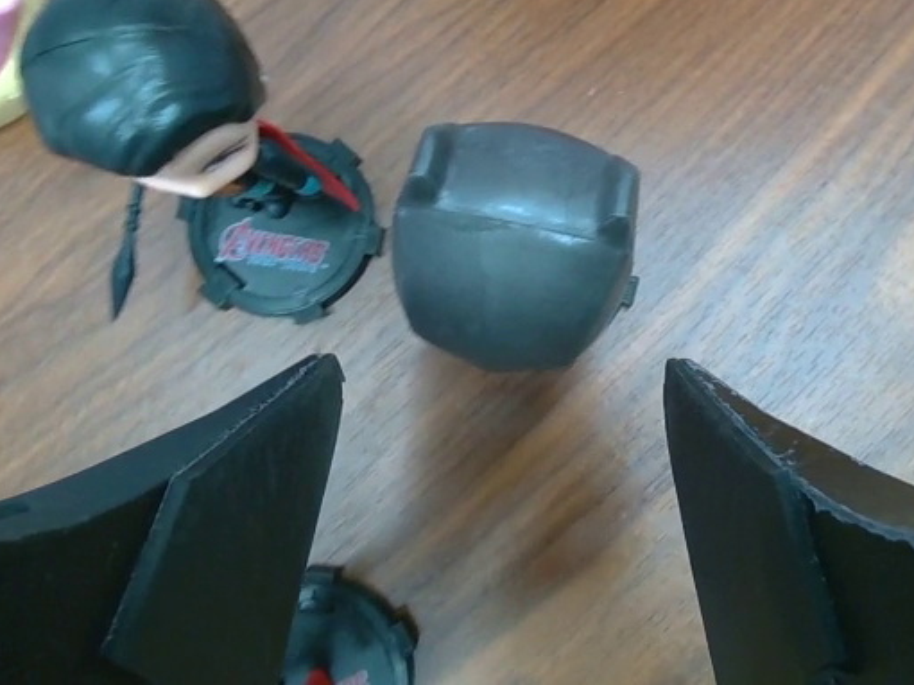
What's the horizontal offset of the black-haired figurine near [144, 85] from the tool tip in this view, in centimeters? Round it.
left 6 cm
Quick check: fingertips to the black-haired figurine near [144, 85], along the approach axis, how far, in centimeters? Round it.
2 cm
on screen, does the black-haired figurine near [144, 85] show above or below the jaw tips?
above
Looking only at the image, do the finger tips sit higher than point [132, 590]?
yes
